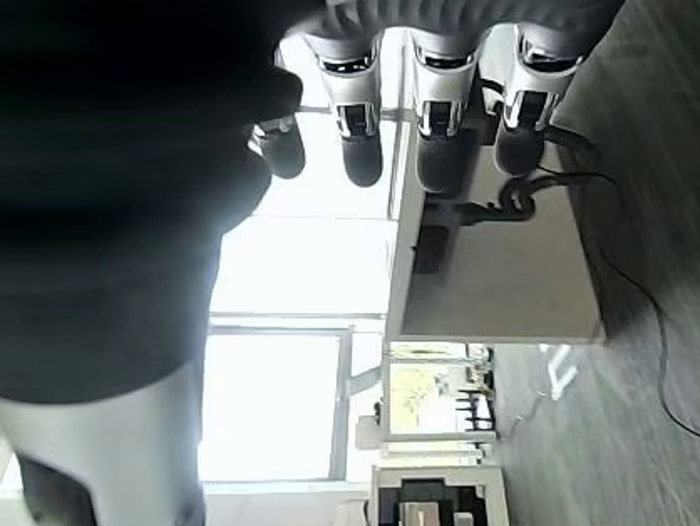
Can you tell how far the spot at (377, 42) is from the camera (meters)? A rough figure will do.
0.14 m.

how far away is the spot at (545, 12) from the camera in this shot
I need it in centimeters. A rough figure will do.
It's 9 cm away.

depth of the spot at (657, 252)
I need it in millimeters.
Depth: 1316 mm.

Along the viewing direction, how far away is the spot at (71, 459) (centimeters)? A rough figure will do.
Estimated at 6 cm.

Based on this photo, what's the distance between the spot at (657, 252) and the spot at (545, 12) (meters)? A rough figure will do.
Around 1.45 m, point to point.

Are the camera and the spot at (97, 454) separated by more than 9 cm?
No.

